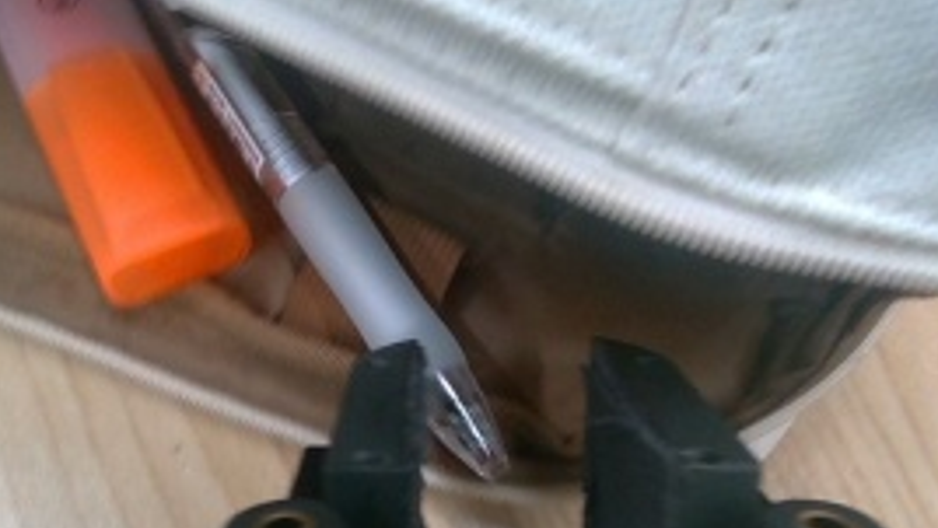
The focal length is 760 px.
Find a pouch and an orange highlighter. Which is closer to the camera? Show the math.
Pouch: pixel (691, 145), depth ≈ 7.1 cm
Orange highlighter: pixel (148, 197), depth ≈ 12.0 cm
Comparison: 7.1 < 12.0
Closer: pouch
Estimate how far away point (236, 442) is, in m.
0.129
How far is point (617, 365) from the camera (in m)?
0.093
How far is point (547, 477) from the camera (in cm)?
12.7
